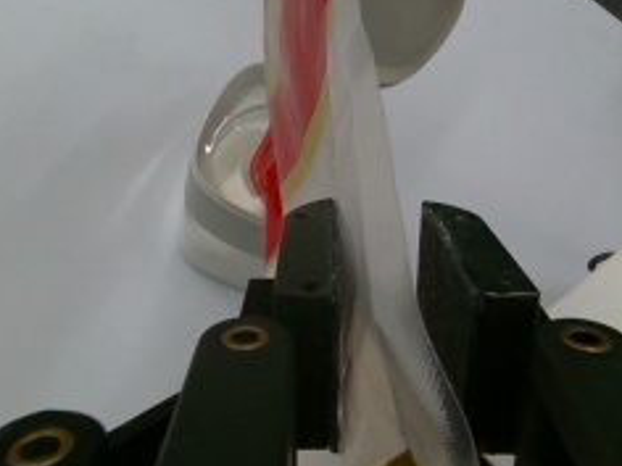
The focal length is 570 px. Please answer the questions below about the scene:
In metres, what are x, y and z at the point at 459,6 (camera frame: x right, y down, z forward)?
(0.054, -0.082, 0.208)

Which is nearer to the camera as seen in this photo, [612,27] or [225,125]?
[225,125]

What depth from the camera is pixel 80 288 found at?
0.297m

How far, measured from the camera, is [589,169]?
1.331ft

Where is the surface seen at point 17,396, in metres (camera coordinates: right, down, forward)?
(-0.140, 0.078, 0.274)

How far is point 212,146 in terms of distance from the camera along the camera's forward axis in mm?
244

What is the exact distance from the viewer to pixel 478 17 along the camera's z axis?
0.425m

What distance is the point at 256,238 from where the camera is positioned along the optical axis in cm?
23.6

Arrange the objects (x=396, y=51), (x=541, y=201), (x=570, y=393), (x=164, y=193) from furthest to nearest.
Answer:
(x=541, y=201), (x=164, y=193), (x=396, y=51), (x=570, y=393)

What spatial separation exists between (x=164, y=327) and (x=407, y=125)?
202 millimetres

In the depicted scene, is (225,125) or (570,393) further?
(225,125)

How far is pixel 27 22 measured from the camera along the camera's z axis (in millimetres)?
339

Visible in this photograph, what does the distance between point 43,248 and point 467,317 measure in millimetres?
272

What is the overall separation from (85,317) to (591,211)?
33.2 centimetres

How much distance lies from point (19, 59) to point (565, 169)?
35.7cm

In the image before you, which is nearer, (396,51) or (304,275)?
(304,275)

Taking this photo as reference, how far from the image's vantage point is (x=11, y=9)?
0.340 metres

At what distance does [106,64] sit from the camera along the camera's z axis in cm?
34.3

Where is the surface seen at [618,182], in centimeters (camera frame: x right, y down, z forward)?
(22.2, -3.6, 40.9)

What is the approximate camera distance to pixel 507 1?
0.437 meters

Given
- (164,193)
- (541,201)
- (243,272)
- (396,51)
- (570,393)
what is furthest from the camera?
(541,201)

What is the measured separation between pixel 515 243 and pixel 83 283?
26.3 centimetres

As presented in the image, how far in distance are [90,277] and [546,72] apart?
0.347 metres
